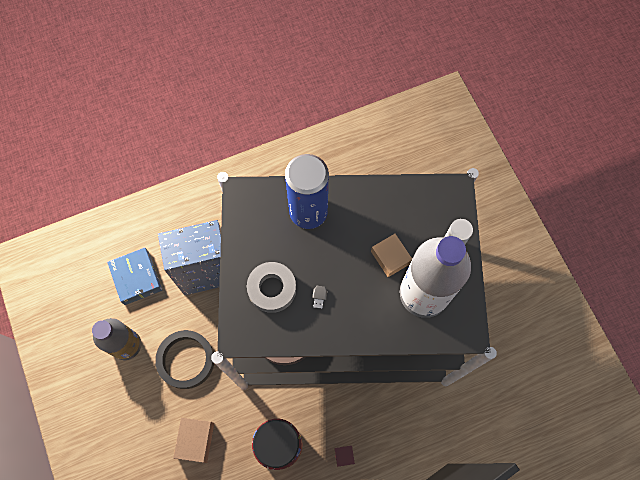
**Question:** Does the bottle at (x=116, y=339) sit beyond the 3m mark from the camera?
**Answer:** Nope.

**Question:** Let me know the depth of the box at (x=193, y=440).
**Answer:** 1.118m.

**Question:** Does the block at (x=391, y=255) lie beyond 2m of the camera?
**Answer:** Nope.

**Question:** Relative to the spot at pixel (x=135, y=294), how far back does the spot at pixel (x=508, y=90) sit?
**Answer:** 0.868m.

